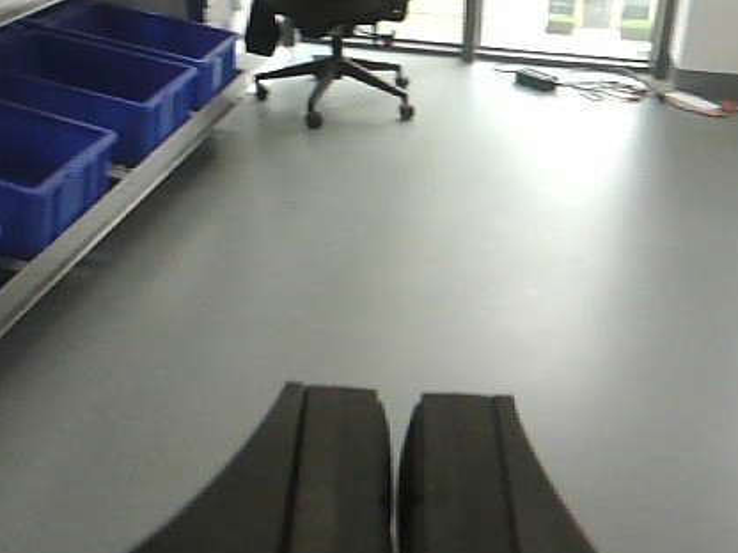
Compute the depth of point (110, 344) in camera coordinates. (in m) Tell me briefly.
1.89 meters, roughly.
Report the depth value at point (290, 355). (in m) Tell me briefly.
Roughly 1.86 meters from the viewpoint.
Is point (155, 229) further back in the scene than point (421, 109)? Reply YES or NO.
NO
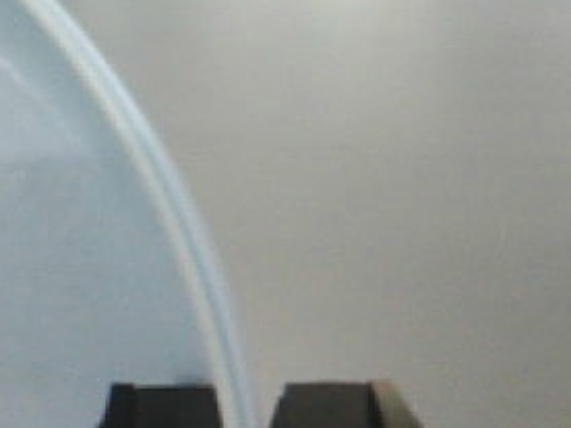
Compute the depth of point (514, 110) in camera coordinates. (in m) Tell me briefly.
2.17 meters, roughly.
Report the depth value at point (441, 34). (in m) Tell me briefly.
Roughly 2.51 meters from the viewpoint.
Is point (189, 67) further back in the scene than point (15, 40)? Reply YES or NO.
YES
